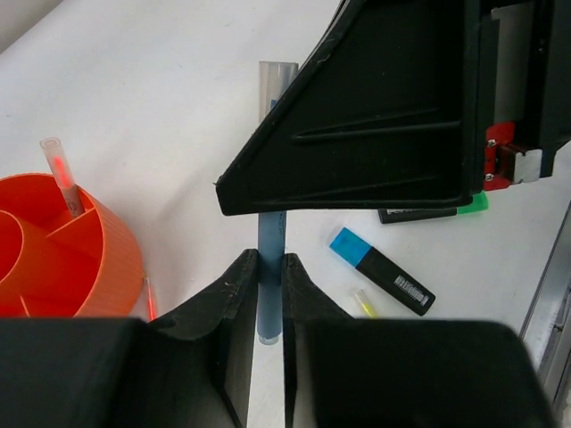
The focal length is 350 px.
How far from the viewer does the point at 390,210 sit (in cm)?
34.3

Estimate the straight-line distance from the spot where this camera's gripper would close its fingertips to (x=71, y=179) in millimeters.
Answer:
202

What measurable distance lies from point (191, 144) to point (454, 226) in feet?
0.971

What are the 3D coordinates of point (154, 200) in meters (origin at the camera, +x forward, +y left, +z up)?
(0.374, 0.137, 0.020)

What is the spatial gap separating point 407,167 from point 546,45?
43mm

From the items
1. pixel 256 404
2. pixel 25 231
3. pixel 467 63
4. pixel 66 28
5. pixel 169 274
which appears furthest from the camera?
pixel 66 28

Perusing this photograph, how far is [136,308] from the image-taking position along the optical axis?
0.331 meters

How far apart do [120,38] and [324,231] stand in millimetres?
383

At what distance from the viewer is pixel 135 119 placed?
1.362 feet

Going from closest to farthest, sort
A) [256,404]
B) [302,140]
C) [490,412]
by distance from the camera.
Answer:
[490,412], [302,140], [256,404]

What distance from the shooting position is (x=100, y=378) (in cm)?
3.0

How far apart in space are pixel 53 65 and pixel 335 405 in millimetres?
567

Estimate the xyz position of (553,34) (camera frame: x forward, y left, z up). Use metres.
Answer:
(0.080, -0.063, 0.043)

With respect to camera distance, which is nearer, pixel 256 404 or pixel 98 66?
pixel 256 404

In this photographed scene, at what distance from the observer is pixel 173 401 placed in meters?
0.047

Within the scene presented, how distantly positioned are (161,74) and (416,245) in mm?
367

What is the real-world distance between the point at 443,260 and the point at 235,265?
27.1 centimetres

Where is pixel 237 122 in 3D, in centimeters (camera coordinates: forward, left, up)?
(40.6, 5.1, 11.2)

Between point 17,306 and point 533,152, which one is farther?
point 17,306

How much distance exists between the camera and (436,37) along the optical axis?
92mm

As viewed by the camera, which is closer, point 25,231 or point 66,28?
point 25,231

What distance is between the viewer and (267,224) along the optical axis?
13.6 centimetres

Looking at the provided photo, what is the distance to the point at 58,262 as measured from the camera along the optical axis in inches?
10.48

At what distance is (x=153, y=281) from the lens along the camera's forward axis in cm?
34.1

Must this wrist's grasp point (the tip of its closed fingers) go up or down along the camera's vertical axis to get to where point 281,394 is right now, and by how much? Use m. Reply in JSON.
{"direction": "down", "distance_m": 0.134}

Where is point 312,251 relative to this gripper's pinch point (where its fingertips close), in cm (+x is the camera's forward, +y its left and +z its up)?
(19.4, -3.6, -1.5)

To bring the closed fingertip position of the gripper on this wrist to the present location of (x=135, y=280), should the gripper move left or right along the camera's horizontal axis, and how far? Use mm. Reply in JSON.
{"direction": "left", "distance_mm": 122}
